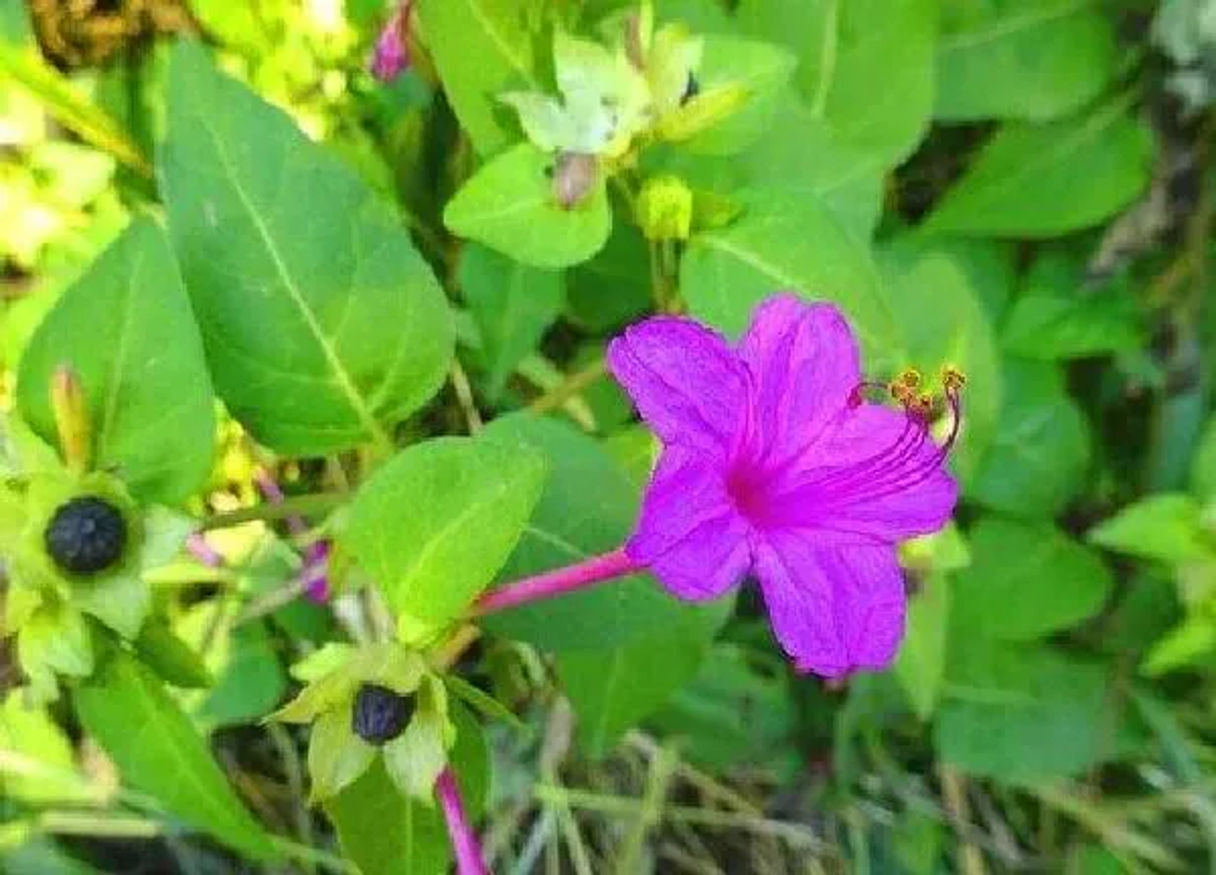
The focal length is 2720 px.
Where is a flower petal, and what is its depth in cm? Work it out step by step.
Location: (868, 485)
Edges: (767, 509), (941, 466)
Apparent size = √((941 − 767)² + (509 − 466)²) = 179 px
Physical size ≈ 1.6 cm
Depth = focal length × physical size / apparent size = 2720 × 1.6 / 179 = 24.3 cm
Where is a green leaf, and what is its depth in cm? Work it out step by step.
Location: (294, 274)
Edges: (177, 47), (384, 444)
Apparent size = √((384 − 177)² + (444 − 47)²) = 448 px
Physical size ≈ 4.4 cm
Depth = focal length × physical size / apparent size = 2720 × 4.4 / 448 = 26.7 cm
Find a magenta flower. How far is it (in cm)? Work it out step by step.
Location: (787, 476)
Edges: (686, 319), (896, 647)
Apparent size = √((896 − 686)² + (647 − 319)²) = 389 px
Physical size ≈ 3.3 cm
Depth = focal length × physical size / apparent size = 2720 × 3.3 / 389 = 23.1 cm
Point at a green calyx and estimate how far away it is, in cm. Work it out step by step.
Location: (351, 726)
Edges: (294, 673), (446, 756)
Apparent size = √((446 − 294)² + (756 − 673)²) = 173 px
Physical size ≈ 1.6 cm
Depth = focal length × physical size / apparent size = 2720 × 1.6 / 173 = 25.2 cm
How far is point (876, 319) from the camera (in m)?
0.280
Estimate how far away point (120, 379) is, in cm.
25.9
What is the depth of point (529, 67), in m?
0.282
